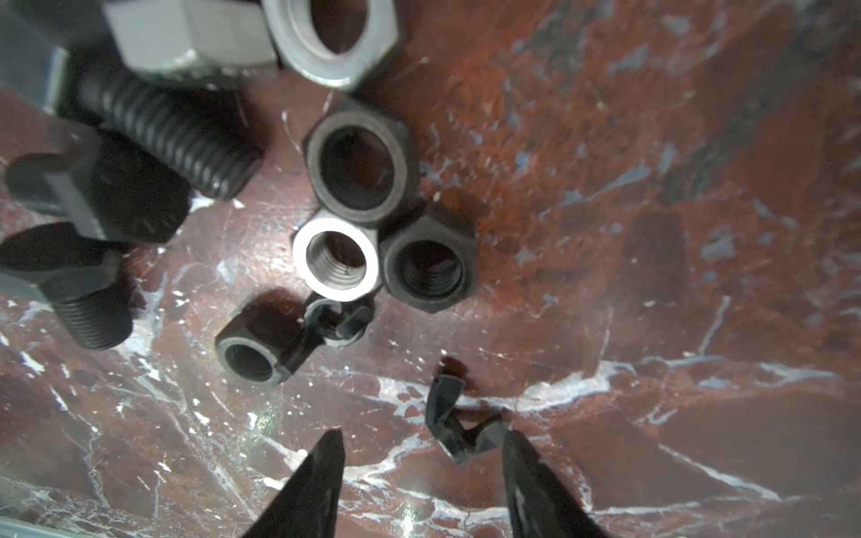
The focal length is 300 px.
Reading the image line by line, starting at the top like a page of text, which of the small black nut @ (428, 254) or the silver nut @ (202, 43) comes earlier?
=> The silver nut
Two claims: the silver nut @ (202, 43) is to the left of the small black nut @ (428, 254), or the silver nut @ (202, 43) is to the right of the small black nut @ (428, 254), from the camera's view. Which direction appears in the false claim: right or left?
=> Right
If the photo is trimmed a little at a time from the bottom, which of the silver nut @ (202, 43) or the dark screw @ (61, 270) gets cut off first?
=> The dark screw
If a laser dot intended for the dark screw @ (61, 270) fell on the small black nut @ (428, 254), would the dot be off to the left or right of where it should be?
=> Right
